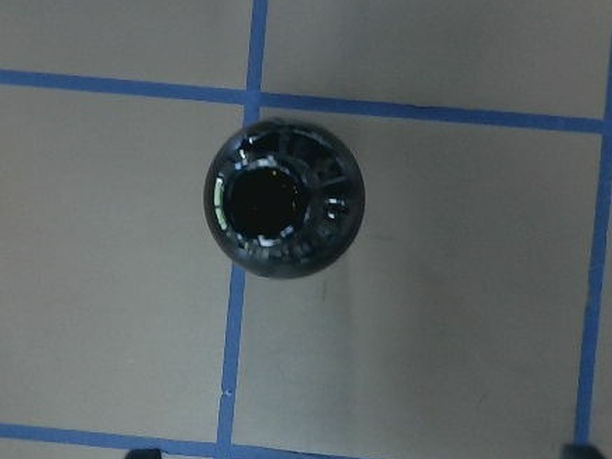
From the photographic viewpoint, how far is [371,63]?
40.7cm

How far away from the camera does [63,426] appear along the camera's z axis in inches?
16.11

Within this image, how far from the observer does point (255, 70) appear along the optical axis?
1.335 ft

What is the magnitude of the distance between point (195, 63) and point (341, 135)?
0.10 metres

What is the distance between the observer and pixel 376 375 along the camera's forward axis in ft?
1.34

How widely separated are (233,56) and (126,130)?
0.08 meters

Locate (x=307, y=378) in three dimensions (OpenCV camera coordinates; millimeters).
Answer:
(1, 94, 410)

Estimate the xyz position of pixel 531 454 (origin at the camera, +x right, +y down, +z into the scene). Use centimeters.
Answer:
(14.3, 14.3, 41.1)

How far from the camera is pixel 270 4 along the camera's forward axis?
1.333 feet

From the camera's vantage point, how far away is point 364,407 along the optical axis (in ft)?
1.34

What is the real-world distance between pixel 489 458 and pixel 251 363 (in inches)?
6.40

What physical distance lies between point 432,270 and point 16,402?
10.83 inches

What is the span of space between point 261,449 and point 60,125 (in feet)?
0.79

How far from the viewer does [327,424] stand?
0.41m

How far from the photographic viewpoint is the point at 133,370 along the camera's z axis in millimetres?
409

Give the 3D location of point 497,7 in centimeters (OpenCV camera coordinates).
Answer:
(12.1, -14.0, 40.7)

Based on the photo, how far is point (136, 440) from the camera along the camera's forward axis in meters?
0.41

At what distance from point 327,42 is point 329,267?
0.466ft
